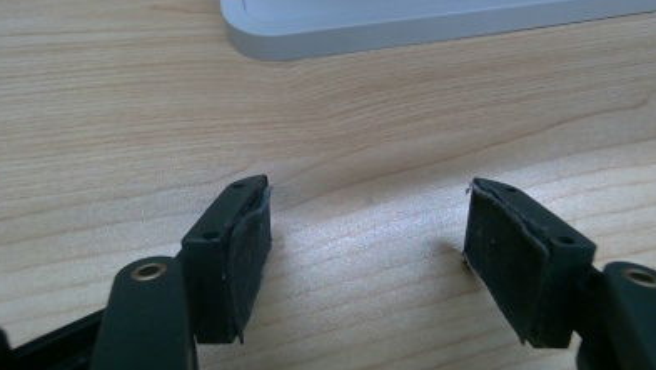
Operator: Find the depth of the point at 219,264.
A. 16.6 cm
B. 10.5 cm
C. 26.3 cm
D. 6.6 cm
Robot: D
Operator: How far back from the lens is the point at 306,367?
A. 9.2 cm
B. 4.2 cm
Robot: A
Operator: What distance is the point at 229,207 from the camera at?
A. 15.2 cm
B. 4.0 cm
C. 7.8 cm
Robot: C
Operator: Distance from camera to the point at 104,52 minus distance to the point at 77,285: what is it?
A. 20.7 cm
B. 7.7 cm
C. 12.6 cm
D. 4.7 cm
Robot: D
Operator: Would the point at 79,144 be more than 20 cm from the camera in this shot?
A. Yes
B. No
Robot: B
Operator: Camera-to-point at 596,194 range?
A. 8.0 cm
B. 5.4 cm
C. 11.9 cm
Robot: C
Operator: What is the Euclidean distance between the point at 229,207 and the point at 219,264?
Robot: 1.5 cm
